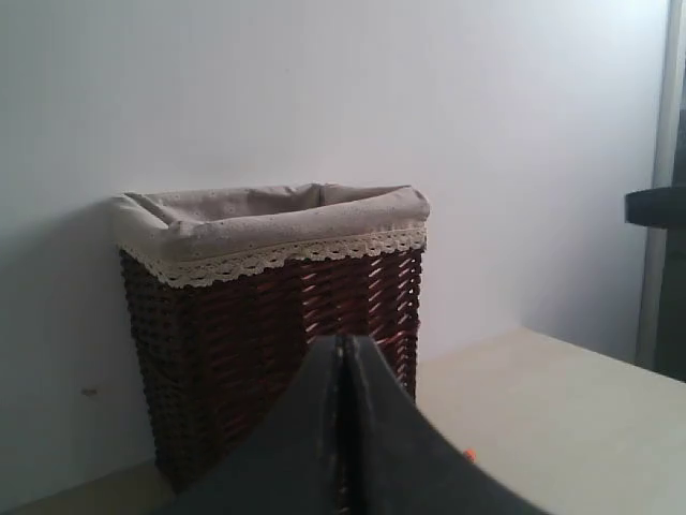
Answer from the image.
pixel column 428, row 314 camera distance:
98.8 cm
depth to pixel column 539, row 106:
105.9 cm
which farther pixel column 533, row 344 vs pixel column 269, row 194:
Pixel column 533, row 344
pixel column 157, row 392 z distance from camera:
61.3 cm
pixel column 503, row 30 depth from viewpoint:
96.0 cm
